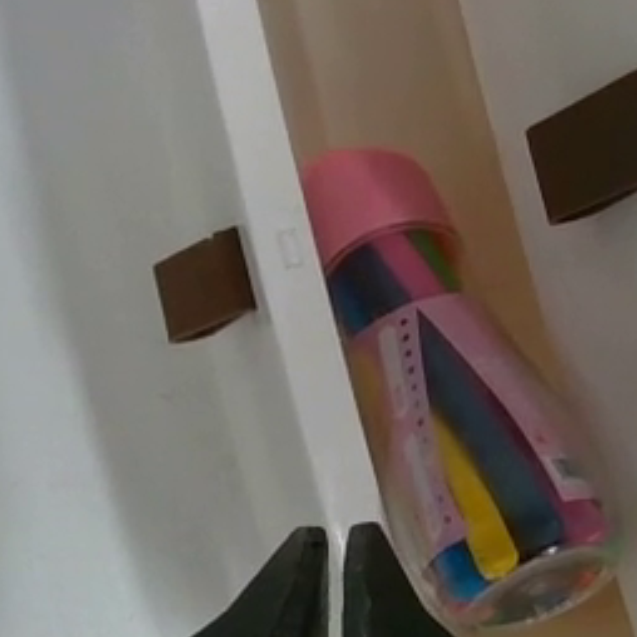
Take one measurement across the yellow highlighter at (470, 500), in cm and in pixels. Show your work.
True size ≈ 3.6 cm
Edge pixels: (434, 421), (505, 576)
Apparent size = sqrt((505 - 434)^2 + (576 - 421)^2) = 170 px
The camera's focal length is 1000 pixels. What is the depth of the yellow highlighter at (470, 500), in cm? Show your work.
Distance from the camera = focal length * true size / apparent size = 1000 * 3.6 / 170 = 21.2 cm
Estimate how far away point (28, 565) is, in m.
0.34
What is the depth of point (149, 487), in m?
0.35
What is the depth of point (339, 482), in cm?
21.5
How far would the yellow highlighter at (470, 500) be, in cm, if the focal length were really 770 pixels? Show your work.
Distance from the camera = focal length * true size / apparent size = 770 * 3.6 / 170 = 16.3 cm
